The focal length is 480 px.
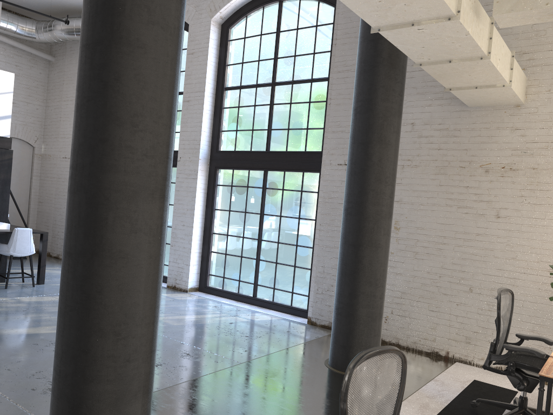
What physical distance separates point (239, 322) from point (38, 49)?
28.4 ft

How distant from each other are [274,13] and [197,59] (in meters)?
1.58

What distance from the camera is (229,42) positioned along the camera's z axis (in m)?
8.39

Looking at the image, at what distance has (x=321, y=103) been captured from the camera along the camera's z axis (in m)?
7.25

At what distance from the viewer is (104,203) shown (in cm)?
236

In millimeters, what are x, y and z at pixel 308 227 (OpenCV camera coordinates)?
(489, 196, 7293)

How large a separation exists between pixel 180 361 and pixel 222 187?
405 centimetres

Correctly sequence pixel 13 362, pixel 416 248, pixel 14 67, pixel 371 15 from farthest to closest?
pixel 14 67
pixel 416 248
pixel 13 362
pixel 371 15

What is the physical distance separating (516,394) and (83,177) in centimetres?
450

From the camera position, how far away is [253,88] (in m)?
8.04

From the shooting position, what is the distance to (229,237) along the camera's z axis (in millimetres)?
8233

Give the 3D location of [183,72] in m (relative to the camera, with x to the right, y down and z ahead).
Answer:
(-1.77, -2.71, 9.08)

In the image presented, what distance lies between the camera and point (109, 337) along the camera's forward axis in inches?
93.8

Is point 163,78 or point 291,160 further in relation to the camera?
point 291,160

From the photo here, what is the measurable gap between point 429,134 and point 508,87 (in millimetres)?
1308

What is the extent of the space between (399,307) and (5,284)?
612cm

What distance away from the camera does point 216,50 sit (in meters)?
8.40

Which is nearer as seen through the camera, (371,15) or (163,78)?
(163,78)

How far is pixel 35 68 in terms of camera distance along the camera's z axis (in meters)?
11.1

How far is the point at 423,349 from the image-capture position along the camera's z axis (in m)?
5.87

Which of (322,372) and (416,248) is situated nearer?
(322,372)

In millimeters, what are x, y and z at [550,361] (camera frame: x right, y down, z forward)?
(1882, 1004, 3289)

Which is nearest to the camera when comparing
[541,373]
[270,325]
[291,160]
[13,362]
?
[541,373]
